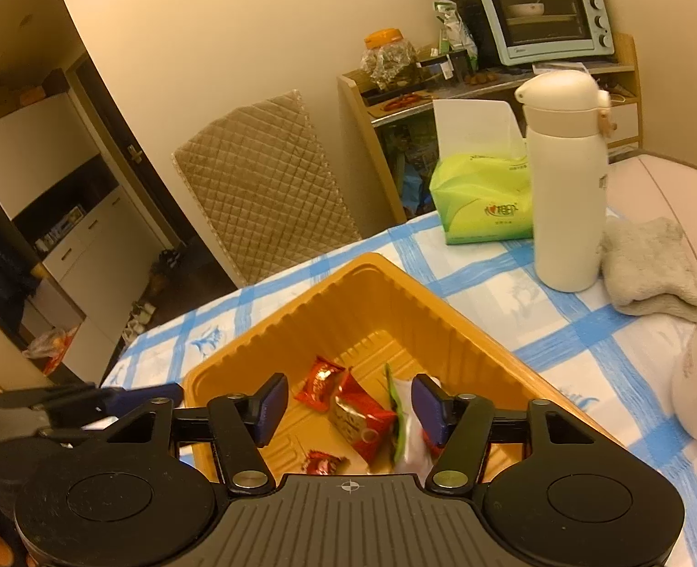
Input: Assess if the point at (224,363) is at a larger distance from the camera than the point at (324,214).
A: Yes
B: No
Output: B
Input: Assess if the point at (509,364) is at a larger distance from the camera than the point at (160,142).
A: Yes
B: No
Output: B
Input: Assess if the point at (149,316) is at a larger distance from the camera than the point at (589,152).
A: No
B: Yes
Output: B
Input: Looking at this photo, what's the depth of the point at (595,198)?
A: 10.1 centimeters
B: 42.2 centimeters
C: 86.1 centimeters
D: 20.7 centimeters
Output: D
